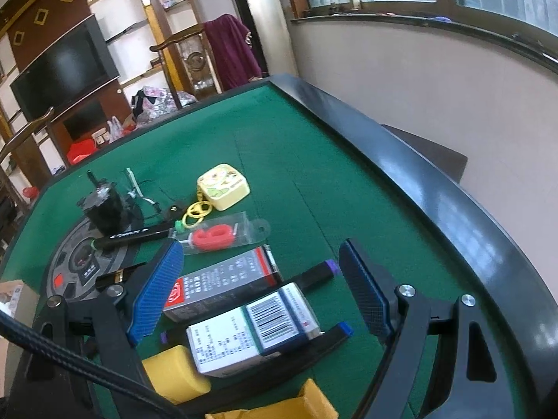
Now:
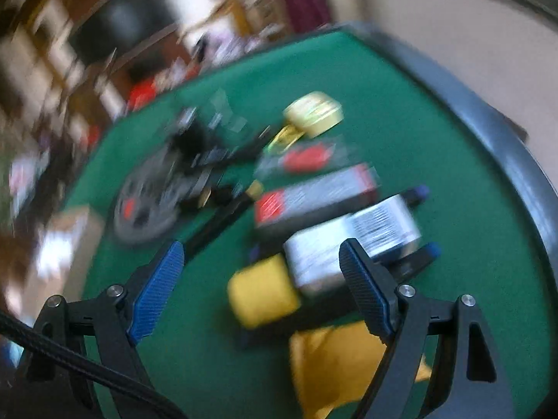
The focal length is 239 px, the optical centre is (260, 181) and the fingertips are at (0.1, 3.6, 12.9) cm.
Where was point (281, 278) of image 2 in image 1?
[187, 363]
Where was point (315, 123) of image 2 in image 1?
[225, 196]
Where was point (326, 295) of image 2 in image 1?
[232, 381]
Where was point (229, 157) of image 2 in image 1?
[143, 233]
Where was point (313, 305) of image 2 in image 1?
[220, 389]
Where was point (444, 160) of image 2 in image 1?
[362, 225]
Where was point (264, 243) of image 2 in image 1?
[170, 329]
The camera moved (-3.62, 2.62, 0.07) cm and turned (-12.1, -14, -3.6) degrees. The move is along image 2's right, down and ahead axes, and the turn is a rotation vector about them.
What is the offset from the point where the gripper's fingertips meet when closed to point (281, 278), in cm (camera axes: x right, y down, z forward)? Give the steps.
Match in image 1: (187, 363)
Lens distortion: too large to triangulate
Estimated depth ≈ 13.6 cm
Right of the camera ≈ 1.3 cm
Down from the camera ≈ 5.9 cm
Offset = (right, down, depth) - fingertips = (1.3, 5.9, 13.6) - (0.1, 3.6, 12.9) = (1.2, 2.3, 0.7) cm
Is that point where the fingertips would close? no
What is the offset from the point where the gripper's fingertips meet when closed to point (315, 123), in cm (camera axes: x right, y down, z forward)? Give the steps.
Match in image 1: (225, 196)
Lens distortion: too large to triangulate
Estimated depth ≈ 25.0 cm
Right of the camera ≈ 6.1 cm
Down from the camera ≈ -6.3 cm
Offset = (right, down, depth) - fingertips = (6.1, -6.3, 25.0) - (0.1, 3.6, 12.9) = (6.0, -9.9, 12.1) cm
Is that point where the fingertips would close? no
